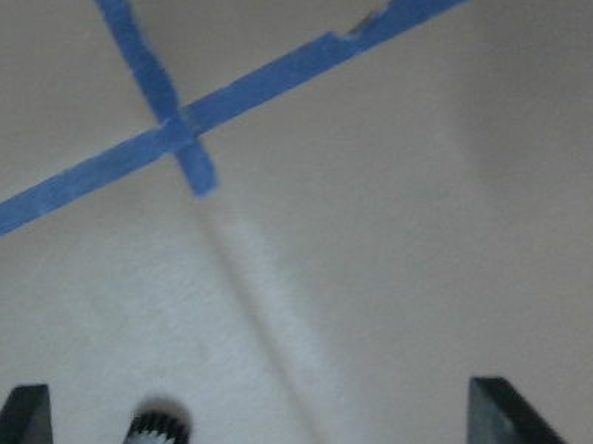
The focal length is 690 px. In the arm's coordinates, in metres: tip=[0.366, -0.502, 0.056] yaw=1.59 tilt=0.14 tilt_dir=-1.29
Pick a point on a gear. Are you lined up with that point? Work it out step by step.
Gear: pixel (156, 443)
Where the gripper would land: (267, 298)
Error right in the image ≈ -0.037 m
Error up in the image ≈ -0.050 m
Image right, in the arm's axes = (cos(yaw), sin(yaw)) = (cos(1.59), sin(1.59)) = (-0.019, 1.000)
Image up, in the arm's axes = (-sin(yaw), cos(yaw)) = (-1.000, -0.019)
Move = error right * image right + error up * image up = -0.037 * (-0.019, 1.000) + (-0.050) * (-1.000, -0.019) = (0.051, -0.036) m
New position = tip + move = (0.366, -0.502) + (0.051, -0.036) = (0.417, -0.538) m
Distance to move = sqrt(0.051^2 + (-0.036)^2) = 0.062 m
Lined up (within 0.02 m)? 0.062 >= 0.02, so no
